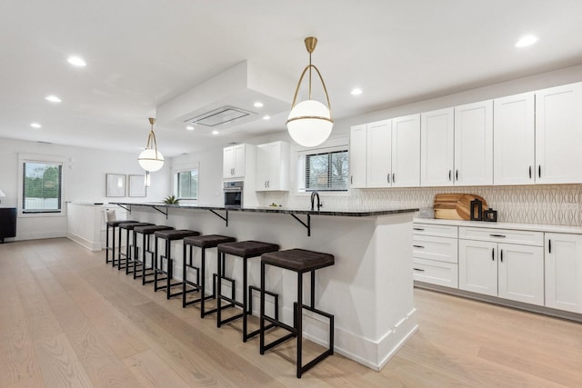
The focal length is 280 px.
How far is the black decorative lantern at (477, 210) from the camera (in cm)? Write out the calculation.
Edge pixels: (476, 198), (476, 220)
Actual size ≈ 27.7 cm
Apparent size = 220 − 198 = 22 px
Depth = focal length × actual size ÷ apparent size = 280 × 27.7 ÷ 22 = 352.5 cm
